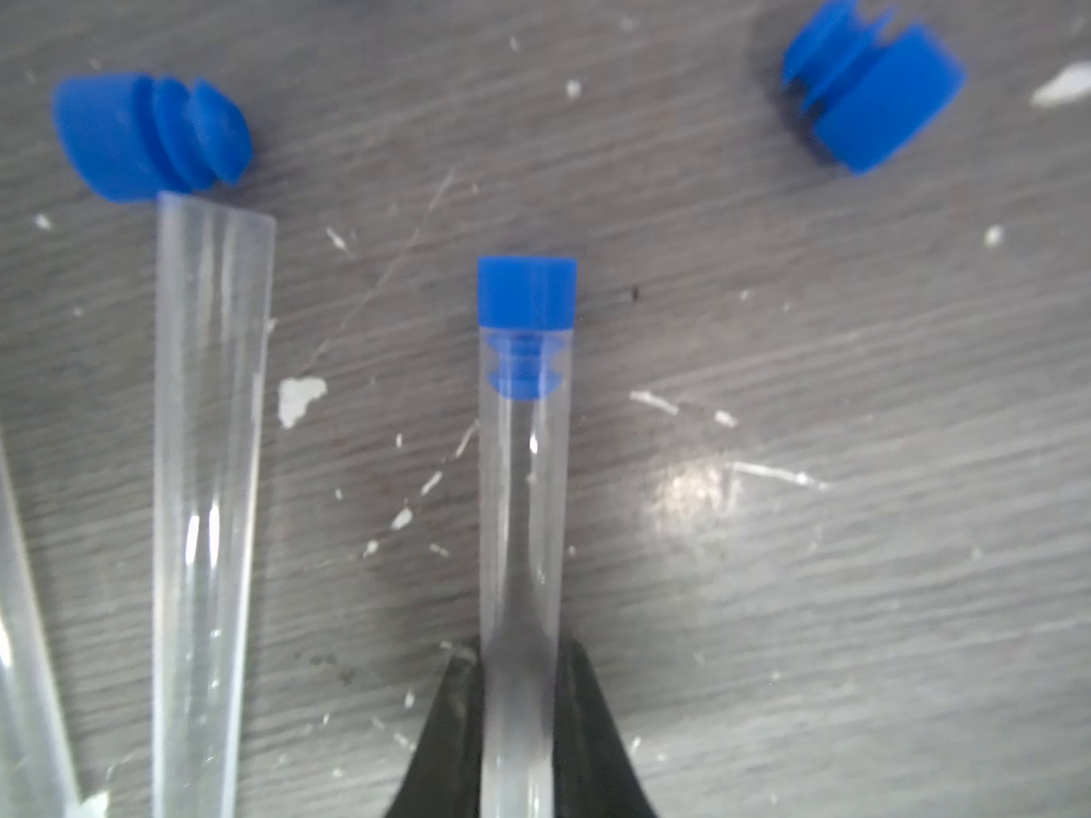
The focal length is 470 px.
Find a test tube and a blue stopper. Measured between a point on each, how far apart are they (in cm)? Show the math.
Test tube: pixel (213, 273), depth ≈ 7.9 cm
Blue stopper: pixel (148, 135), depth ≈ 6.7 cm
Gap in the image plane ≈ 1.5 cm
Depth gap = 7.9 − 6.7 = 1.2 cm
Total distance = √(gap in the image plane² + depth gap²) = √(1.5² + 1.2²) = 1.9 cm
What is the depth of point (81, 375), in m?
0.08
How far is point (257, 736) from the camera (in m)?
0.10
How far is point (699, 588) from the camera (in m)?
0.09
